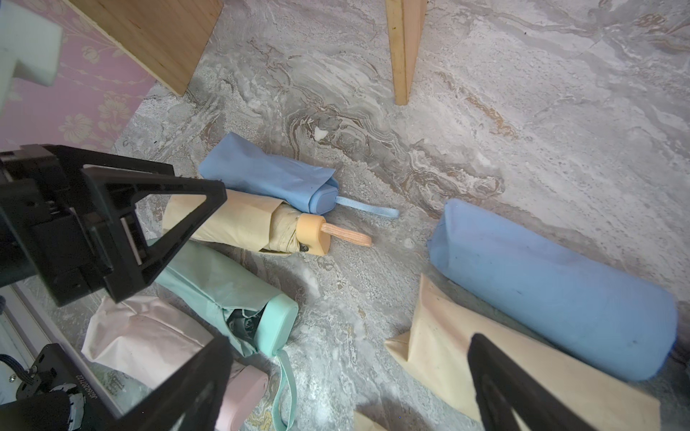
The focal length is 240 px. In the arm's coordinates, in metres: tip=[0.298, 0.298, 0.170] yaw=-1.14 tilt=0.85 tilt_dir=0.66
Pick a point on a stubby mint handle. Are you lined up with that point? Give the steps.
Stubby mint handle: at (284, 361)
Going straight down, the gripper lands at: (386, 325)
Gap right in the picture ~ -0.097 m
Gap up in the picture ~ -0.030 m
Picture right, in the arm's axes = (cos(yaw), sin(yaw)) = (cos(-1.14), sin(-1.14)) = (0.418, -0.909)
Picture up, in the arm's axes = (-sin(yaw), cos(yaw)) = (0.909, 0.418)
Move = gap right * picture right + gap up * picture up = -0.097 * (0.418, -0.909) + (-0.030) * (0.909, 0.418) = (-0.068, 0.076) m
Goal = tip + move = (0.298, 0.298) + (-0.068, 0.076) = (0.230, 0.374) m
Length of the move = sqrt((-0.068)**2 + 0.076**2) = 0.102 m
Lined up (within 0.02 m)? 0.102 >= 0.02, so no
